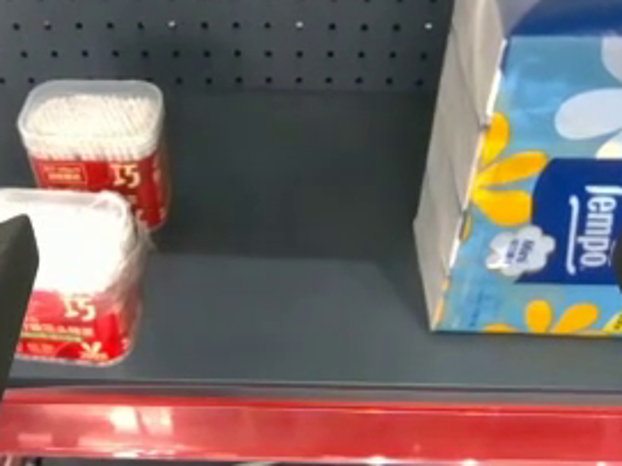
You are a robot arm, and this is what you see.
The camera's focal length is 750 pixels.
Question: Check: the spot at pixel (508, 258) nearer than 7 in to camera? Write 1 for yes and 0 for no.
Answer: 0

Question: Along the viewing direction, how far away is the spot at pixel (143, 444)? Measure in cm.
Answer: 43.5 cm.

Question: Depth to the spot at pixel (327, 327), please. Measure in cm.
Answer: I'd say 44.9 cm.

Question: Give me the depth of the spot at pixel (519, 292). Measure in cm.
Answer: It's 41.8 cm away.

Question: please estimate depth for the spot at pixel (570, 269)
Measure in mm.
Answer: The depth is 406 mm.

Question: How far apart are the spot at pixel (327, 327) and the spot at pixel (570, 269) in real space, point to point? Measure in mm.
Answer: They're about 139 mm apart.

